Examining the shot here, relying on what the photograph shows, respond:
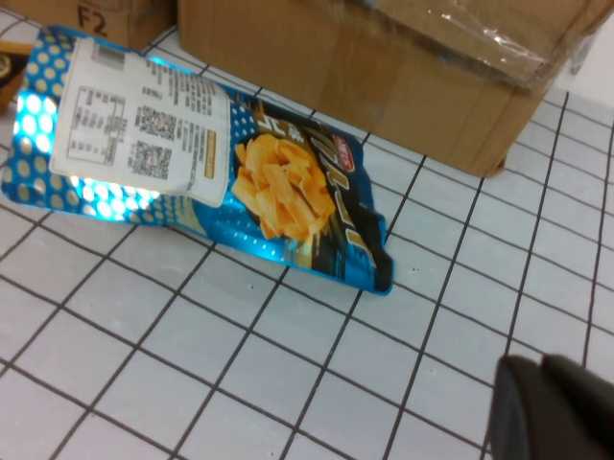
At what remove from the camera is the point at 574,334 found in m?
0.383

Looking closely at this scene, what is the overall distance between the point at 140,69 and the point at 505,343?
0.904 ft

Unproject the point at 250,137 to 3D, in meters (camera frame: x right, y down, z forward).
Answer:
(-0.033, -0.064, 0.351)

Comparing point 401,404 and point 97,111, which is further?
point 401,404

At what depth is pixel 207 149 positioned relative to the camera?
0.325 m

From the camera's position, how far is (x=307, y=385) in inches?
12.77

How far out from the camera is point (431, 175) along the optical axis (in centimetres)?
45.3

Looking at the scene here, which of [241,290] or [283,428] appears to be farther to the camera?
[241,290]

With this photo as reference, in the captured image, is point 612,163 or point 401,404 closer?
point 401,404

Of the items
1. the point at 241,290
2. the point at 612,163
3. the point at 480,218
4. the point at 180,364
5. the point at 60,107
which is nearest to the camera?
the point at 60,107

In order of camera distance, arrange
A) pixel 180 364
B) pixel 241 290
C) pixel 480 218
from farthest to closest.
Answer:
1. pixel 480 218
2. pixel 241 290
3. pixel 180 364

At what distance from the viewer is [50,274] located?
335 mm

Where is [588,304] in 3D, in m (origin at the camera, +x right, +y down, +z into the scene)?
(0.194, 0.042, 0.401)

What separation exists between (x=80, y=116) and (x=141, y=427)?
6.33 inches

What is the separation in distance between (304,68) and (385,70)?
0.216 ft

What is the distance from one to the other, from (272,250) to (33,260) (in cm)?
13.8

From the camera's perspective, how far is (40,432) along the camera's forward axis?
0.282m

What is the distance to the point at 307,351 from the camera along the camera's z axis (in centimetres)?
33.7

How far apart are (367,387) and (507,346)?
0.327ft

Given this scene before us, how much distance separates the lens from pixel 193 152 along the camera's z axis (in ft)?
1.046

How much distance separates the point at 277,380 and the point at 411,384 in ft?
0.256

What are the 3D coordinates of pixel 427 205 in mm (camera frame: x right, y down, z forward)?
(91, -28, 432)

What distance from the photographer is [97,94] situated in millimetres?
307
